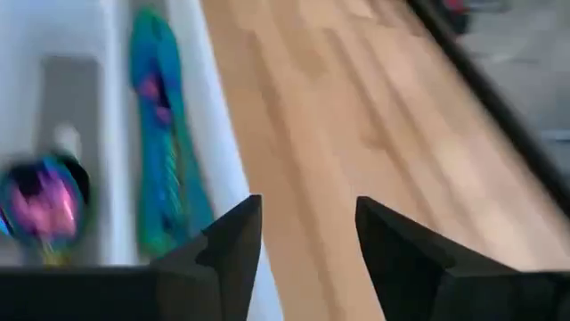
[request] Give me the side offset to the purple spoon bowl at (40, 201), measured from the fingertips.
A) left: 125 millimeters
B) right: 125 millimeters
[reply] A)
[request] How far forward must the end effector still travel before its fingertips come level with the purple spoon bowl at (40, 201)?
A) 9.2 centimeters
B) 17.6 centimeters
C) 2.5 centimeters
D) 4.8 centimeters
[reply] C)
